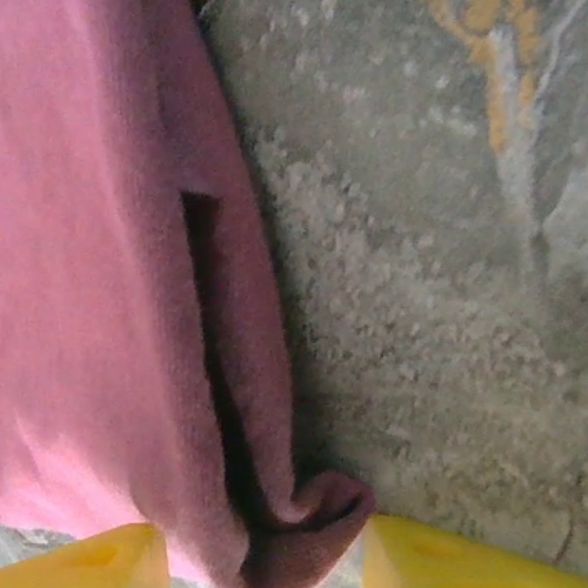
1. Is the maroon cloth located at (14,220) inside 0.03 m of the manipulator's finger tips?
Nope.
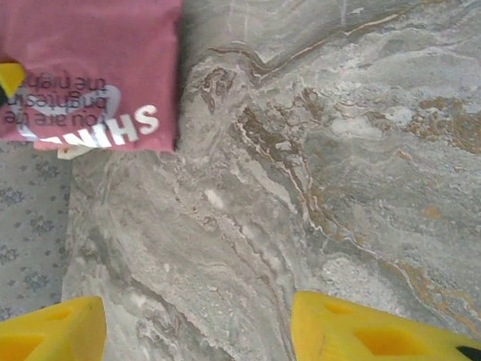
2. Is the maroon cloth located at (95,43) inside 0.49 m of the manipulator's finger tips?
Yep.
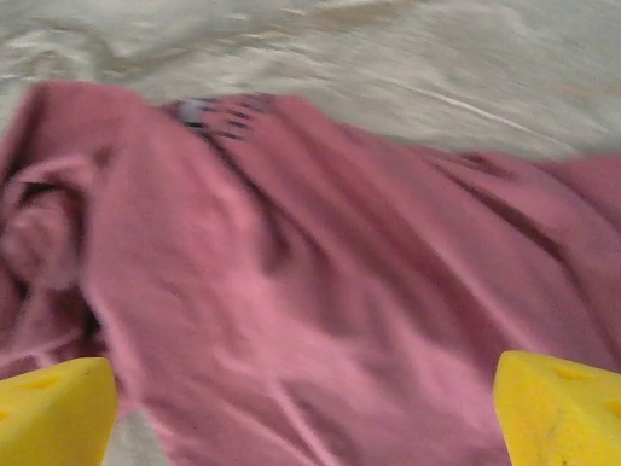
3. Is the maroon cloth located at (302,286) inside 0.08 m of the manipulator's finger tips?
Nope.
